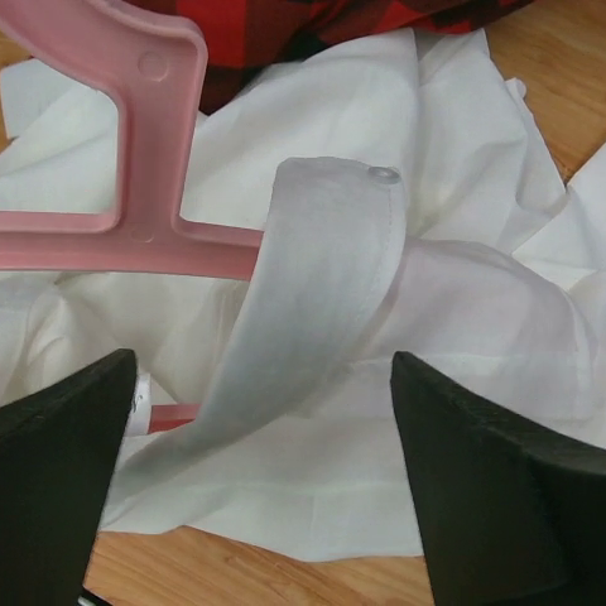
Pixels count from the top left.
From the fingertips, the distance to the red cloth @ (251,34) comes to 230mm.
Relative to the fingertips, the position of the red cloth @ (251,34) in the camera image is higher.
